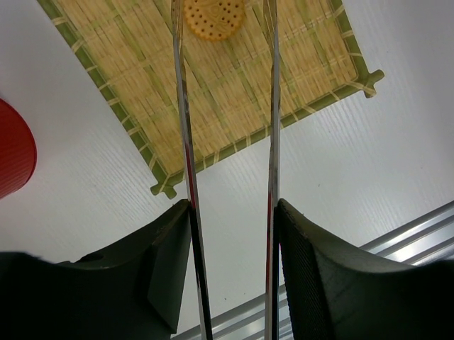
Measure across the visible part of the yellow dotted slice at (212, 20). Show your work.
True size ≈ 4.4 cm
Endpoints: (186, 20), (242, 20)
Size in the image = 242 − 186 = 56 px
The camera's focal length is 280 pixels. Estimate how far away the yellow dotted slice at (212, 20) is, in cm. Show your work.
Depth = focal length × true size / size in the image = 280 × 4.4 / 56 = 22.0 cm
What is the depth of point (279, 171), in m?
0.278
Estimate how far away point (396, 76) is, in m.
0.256
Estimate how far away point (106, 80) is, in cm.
23.4
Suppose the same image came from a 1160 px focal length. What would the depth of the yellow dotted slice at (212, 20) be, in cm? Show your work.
Depth = focal length × true size / size in the image = 1160 × 4.4 / 56 = 91.1 cm
